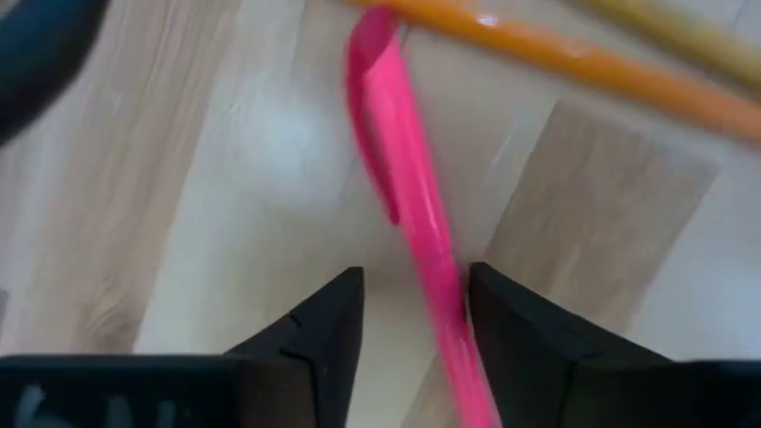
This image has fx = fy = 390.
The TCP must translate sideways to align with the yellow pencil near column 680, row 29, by 0.055 m right.
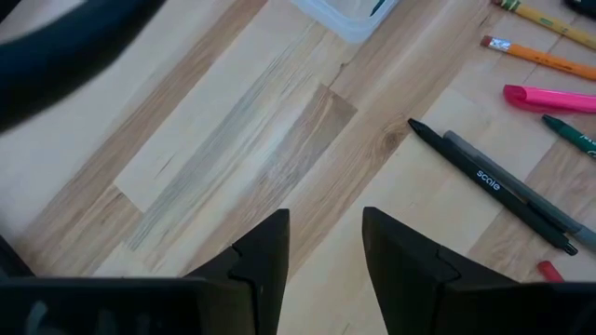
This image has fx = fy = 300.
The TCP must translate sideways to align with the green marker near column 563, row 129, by 0.185 m right.
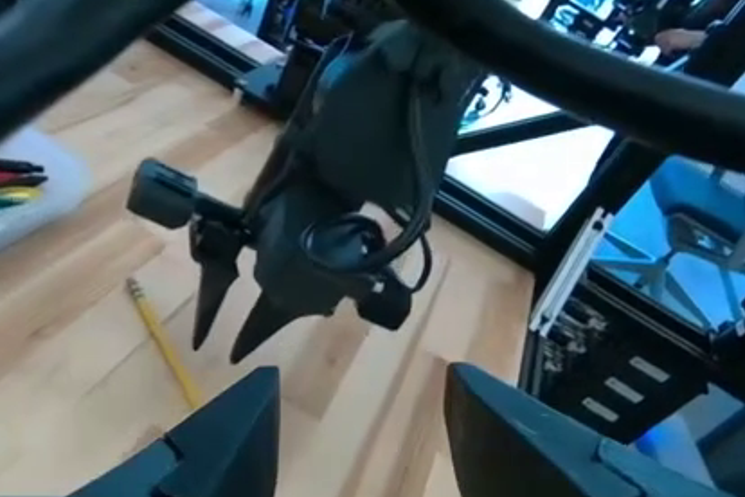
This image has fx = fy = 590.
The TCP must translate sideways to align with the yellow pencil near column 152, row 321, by 0.128 m left.
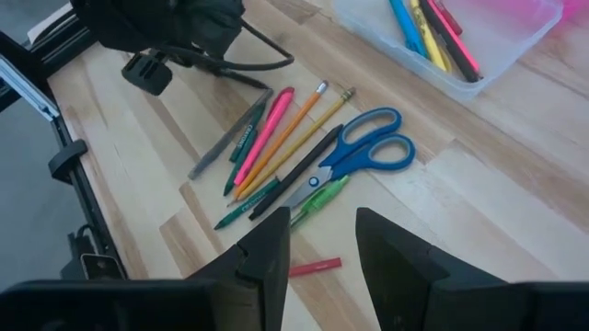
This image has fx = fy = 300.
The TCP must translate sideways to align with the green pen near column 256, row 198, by 0.053 m left.
